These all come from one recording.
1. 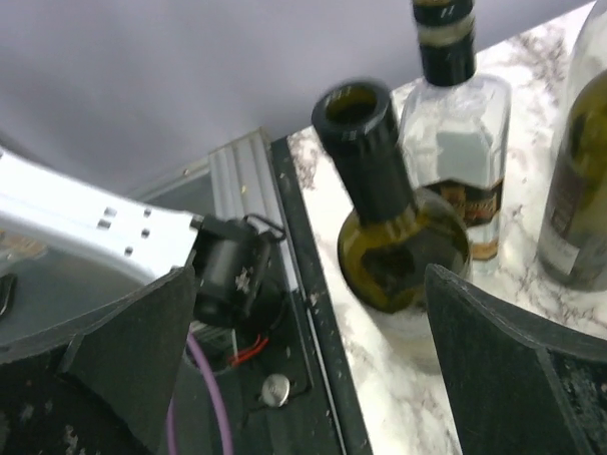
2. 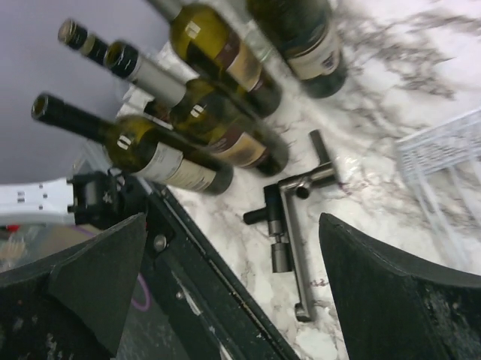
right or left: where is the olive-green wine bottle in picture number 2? left
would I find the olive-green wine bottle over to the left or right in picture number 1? right
